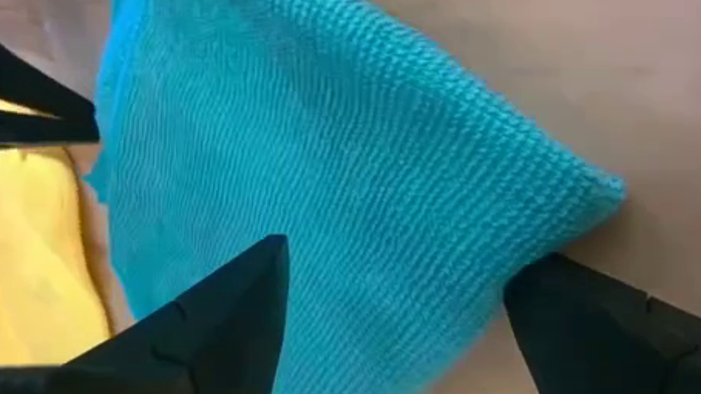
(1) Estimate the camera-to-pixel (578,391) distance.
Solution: 8.0 cm
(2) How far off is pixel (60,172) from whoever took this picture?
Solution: 23.3 cm
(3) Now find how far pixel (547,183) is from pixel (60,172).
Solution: 22.3 cm
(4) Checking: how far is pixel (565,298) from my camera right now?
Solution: 8.1 cm
